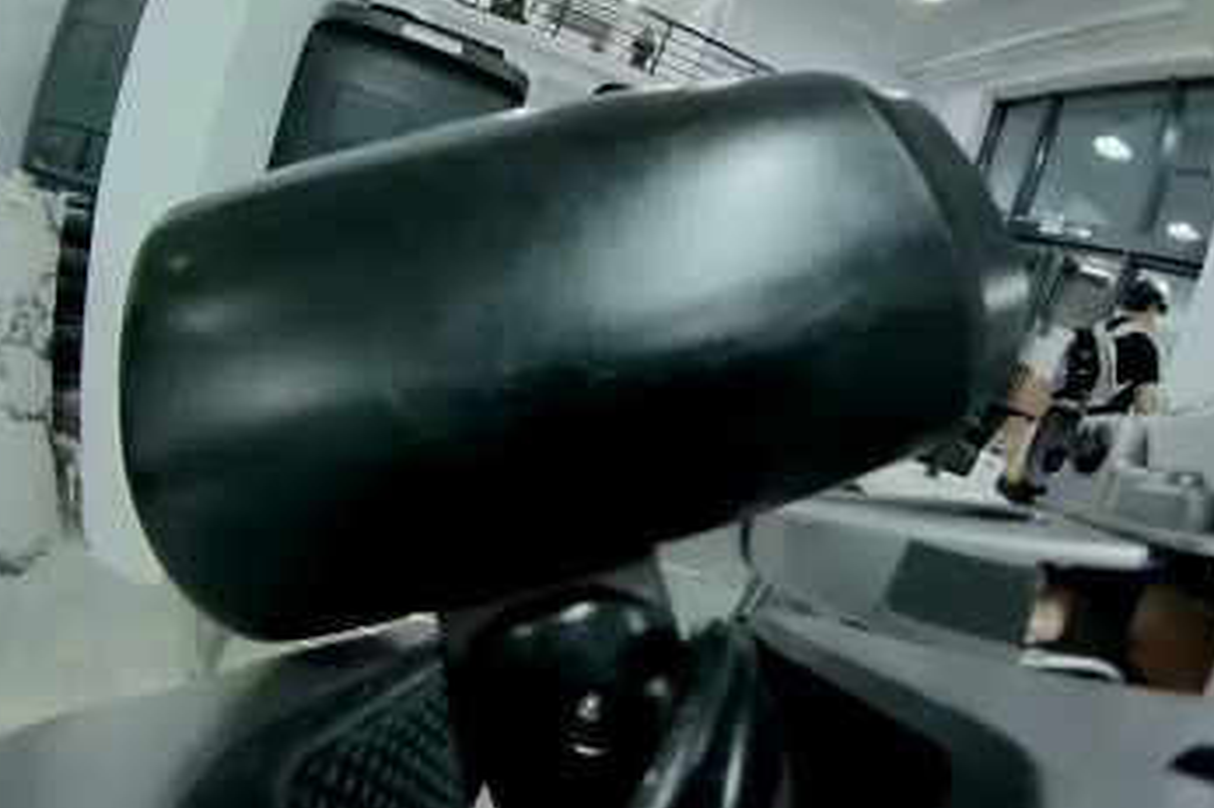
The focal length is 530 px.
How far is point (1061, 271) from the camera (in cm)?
460.3
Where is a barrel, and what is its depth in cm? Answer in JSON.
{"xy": [547, 341], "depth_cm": 7.6}
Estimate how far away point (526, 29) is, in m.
5.79
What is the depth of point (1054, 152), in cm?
495.9
